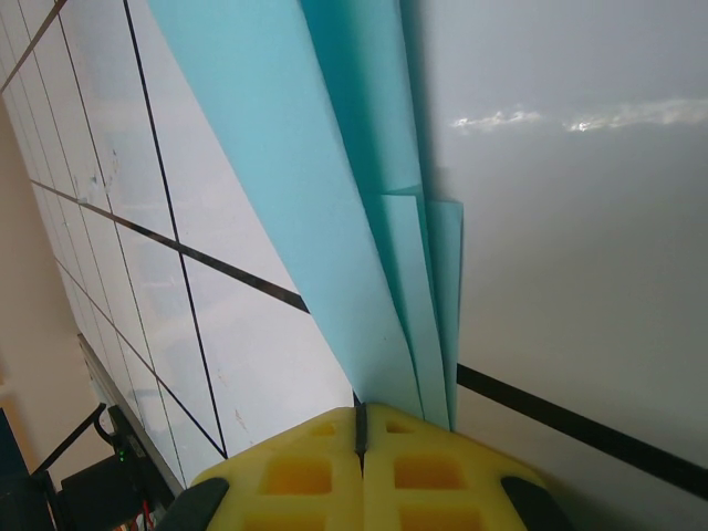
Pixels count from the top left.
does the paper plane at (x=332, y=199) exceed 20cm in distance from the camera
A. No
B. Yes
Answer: A
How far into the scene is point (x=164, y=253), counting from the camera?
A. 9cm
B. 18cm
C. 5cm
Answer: B
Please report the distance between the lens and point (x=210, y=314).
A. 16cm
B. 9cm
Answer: A
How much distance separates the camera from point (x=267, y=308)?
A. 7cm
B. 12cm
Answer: B
